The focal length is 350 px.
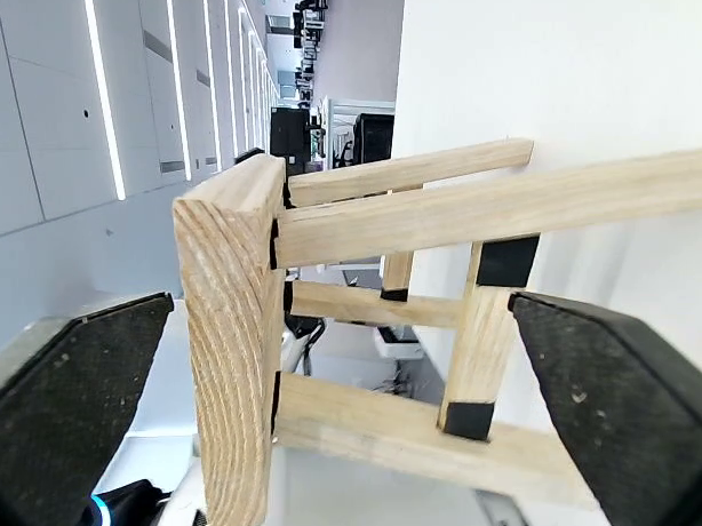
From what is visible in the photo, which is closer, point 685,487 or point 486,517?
point 685,487

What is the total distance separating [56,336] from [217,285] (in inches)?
1.84

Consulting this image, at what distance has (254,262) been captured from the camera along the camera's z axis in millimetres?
104

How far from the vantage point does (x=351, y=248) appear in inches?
5.11

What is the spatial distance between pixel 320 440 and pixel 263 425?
4.9 centimetres

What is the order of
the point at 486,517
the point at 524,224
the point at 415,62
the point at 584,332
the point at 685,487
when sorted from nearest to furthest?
the point at 685,487
the point at 584,332
the point at 524,224
the point at 486,517
the point at 415,62

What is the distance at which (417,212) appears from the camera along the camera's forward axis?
127 millimetres

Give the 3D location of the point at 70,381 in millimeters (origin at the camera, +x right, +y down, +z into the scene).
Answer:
(-51, 21, 61)

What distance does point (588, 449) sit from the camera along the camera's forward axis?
0.216ft

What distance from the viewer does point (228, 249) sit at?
9.8 centimetres

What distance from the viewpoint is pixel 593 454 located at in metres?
0.06

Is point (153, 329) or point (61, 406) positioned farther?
point (153, 329)

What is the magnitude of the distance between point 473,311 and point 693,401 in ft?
0.37

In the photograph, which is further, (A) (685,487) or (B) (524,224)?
(B) (524,224)

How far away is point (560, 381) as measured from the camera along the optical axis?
0.07 metres

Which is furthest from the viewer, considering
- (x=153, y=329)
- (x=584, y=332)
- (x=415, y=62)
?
(x=415, y=62)

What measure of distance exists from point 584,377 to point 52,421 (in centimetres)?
9.7

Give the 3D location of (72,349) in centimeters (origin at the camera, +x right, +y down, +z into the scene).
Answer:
(-5.1, 1.6, 6.2)

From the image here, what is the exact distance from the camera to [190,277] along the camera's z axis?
10.4cm

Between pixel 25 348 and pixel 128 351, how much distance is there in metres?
0.02

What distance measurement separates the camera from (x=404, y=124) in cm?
67.5

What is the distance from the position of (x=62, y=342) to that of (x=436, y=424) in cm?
17.2

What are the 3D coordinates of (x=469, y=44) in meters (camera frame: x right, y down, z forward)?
(0.136, -0.251, 0.419)
